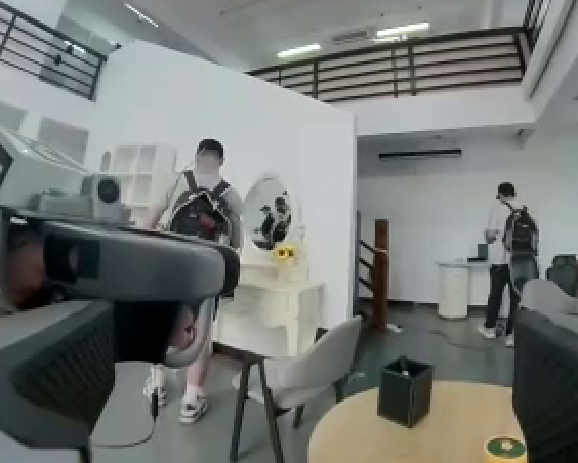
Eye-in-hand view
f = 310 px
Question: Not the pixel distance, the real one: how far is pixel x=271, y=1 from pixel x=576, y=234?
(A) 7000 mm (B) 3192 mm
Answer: (A) 7000 mm

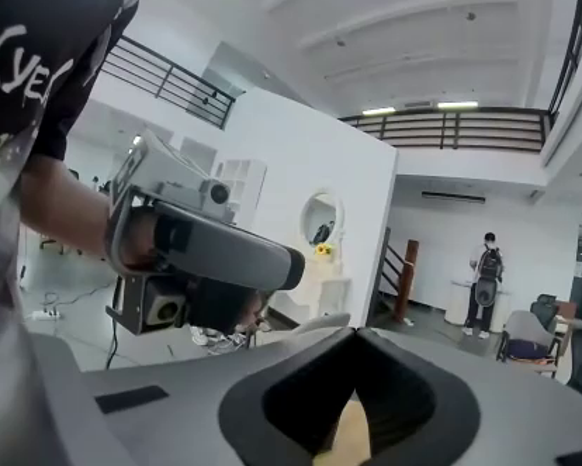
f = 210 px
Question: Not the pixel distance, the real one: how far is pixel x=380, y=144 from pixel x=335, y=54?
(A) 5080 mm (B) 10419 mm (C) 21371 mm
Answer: (A) 5080 mm

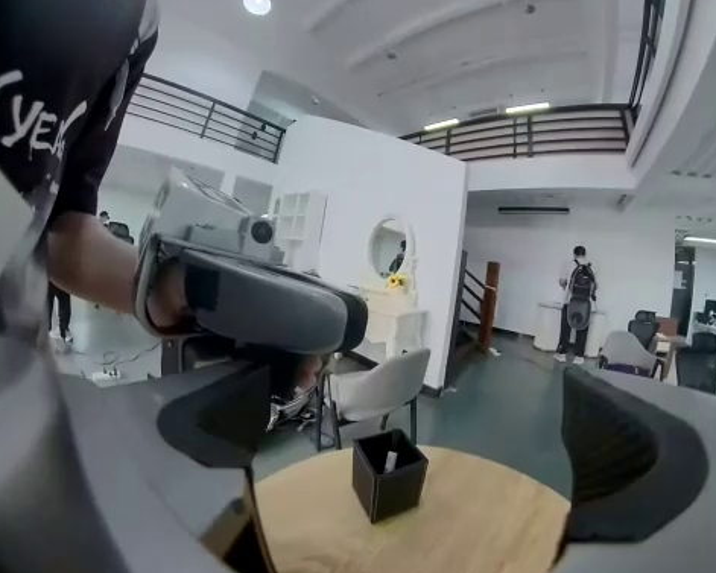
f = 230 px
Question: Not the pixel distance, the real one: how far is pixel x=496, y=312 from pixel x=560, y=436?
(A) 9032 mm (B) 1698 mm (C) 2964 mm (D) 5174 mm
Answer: (C) 2964 mm

